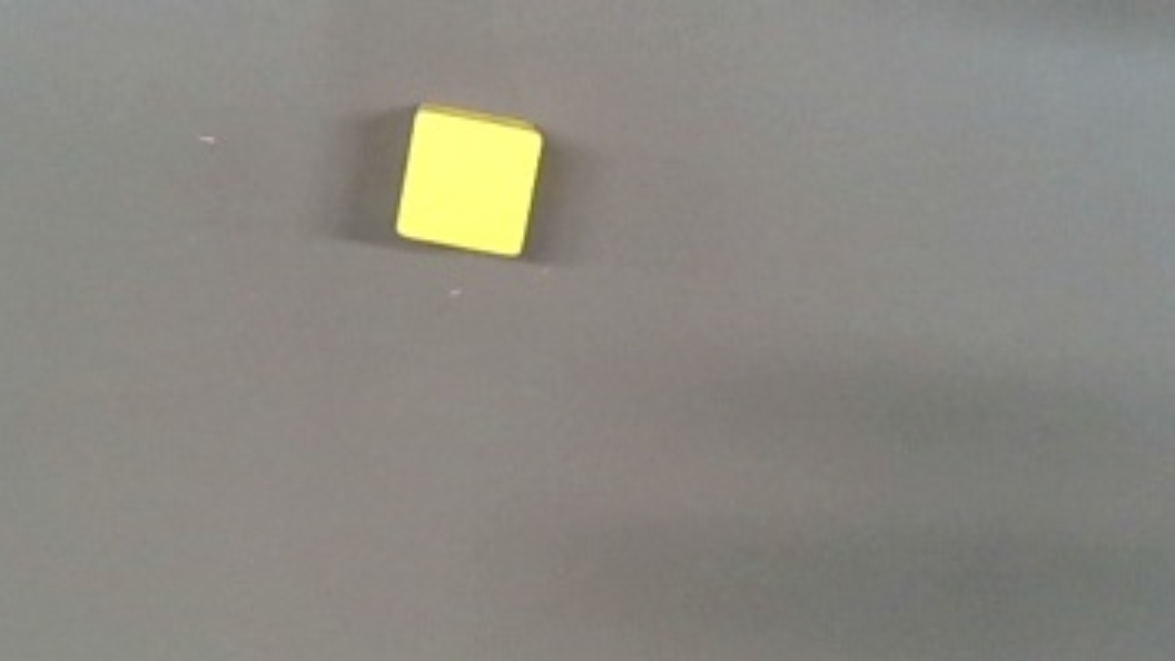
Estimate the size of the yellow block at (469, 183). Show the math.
Actual span: about 5.2 cm
Opposite edges: (459, 245), (481, 113)
Span in the image = sqrt((481 - 459)^2 + (245 - 113)^2) = 134 px
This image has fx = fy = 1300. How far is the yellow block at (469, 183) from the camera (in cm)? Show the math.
Distance = focal length * actual span / span in the image = 1300 * 5.2 / 134 = 50.4 cm
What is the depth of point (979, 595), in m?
0.59
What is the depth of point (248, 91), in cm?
54.0
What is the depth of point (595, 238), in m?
0.55
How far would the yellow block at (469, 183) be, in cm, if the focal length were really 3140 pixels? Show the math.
Distance = focal length * actual span / span in the image = 3140 * 5.2 / 134 = 121.9 cm
